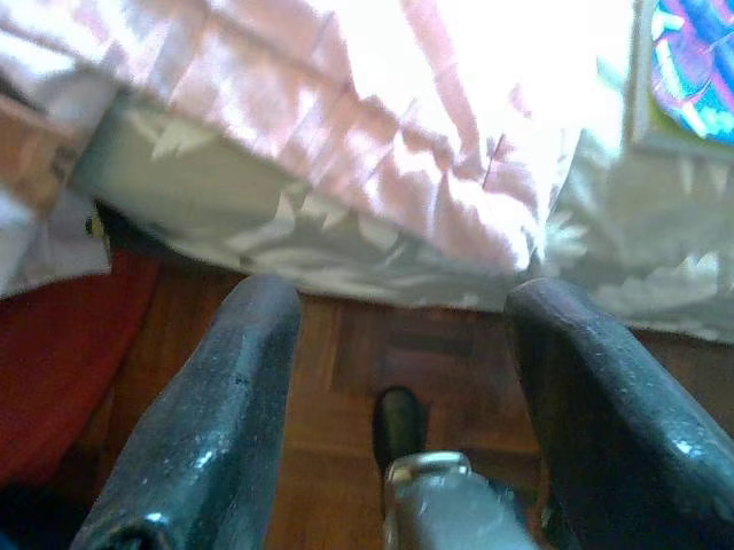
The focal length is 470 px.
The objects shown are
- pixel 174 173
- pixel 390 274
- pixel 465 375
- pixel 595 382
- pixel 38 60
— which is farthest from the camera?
pixel 465 375

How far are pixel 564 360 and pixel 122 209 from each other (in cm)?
34.5

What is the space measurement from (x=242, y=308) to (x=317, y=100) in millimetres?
211

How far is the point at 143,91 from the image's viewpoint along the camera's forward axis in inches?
10.08

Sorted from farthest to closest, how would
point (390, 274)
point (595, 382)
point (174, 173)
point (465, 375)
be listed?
point (465, 375)
point (390, 274)
point (174, 173)
point (595, 382)

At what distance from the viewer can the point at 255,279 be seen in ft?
0.319

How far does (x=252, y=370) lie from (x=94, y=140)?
10.99 inches

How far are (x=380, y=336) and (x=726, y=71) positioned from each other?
0.520 m

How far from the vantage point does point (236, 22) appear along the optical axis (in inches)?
9.76

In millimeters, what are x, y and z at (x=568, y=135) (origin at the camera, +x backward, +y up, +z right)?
(-277, 83, 122)

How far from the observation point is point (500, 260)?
0.949ft

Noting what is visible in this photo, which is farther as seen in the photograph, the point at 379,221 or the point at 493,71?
the point at 379,221

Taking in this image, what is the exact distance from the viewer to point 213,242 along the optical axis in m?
0.378

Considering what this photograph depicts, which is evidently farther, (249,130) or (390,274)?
(390,274)

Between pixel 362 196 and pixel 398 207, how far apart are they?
23mm

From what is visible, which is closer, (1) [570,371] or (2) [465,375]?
(1) [570,371]

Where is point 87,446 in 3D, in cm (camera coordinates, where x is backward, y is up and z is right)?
(-67.1, -25.2, -40.4)

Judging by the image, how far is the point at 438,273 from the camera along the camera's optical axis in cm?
37.3

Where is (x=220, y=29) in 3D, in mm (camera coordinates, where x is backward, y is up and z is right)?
(-249, 132, -78)

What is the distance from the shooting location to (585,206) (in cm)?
30.1

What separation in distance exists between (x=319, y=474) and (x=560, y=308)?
0.675 m

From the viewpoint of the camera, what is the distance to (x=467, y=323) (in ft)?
2.353

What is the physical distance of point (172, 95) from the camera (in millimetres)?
260
